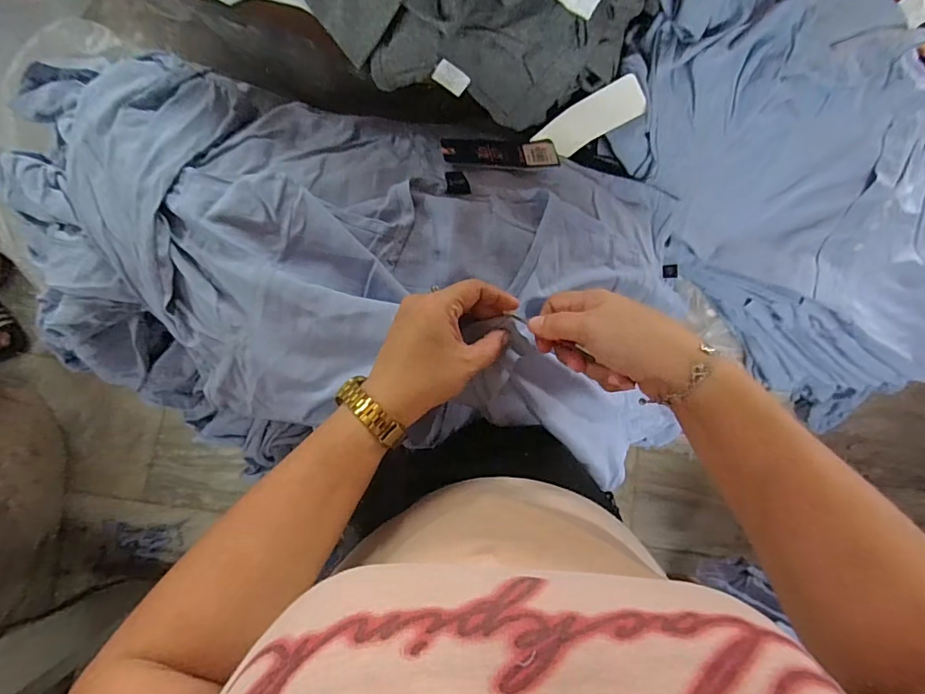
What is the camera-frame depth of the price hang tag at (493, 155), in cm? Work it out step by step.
Opposite edges: (442, 154), (559, 155)
True span across the line of sight ~ 12.1 cm
Span in the image = sqrt((559 - 442)**2 + (155 - 154)**2) = 117 px
Focal length ~ 480 px
Distance from the camera = focal length * true span / span in the image = 480 * 12.1 / 117 = 49.6 cm
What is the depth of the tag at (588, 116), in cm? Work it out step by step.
Opposite edges: (530, 140), (637, 78)
True span across the line of sight ~ 12.8 cm
Span in the image = sqrt((637 - 530)**2 + (140 - 78)**2) = 124 px
Distance from the camera = focal length * true span / span in the image = 480 * 12.8 / 124 = 49.5 cm
